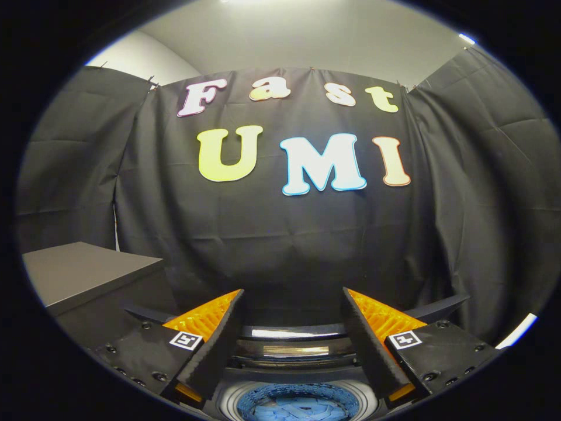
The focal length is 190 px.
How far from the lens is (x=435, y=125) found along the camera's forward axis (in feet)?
1.502

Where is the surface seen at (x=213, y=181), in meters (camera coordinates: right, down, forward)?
(-0.206, -0.102, 0.556)

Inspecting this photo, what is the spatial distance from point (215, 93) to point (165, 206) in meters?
0.508

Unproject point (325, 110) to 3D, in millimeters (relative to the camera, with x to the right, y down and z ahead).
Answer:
(146, -398, 565)

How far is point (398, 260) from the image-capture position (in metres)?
0.530

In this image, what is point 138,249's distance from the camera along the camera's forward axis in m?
0.577

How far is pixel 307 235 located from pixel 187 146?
0.514 meters

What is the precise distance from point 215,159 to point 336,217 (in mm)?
423

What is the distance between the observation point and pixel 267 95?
571mm

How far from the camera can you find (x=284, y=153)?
1.840 ft

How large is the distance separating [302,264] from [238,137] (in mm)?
492

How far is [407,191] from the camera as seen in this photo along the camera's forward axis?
0.533 m

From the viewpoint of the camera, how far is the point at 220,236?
55.3 centimetres

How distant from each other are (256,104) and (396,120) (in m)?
0.528

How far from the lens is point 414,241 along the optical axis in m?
0.509

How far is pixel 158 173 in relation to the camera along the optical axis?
0.546 m

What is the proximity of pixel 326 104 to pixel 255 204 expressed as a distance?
1.556 ft

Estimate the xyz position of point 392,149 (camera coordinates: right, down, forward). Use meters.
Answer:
(0.382, -0.247, 0.550)
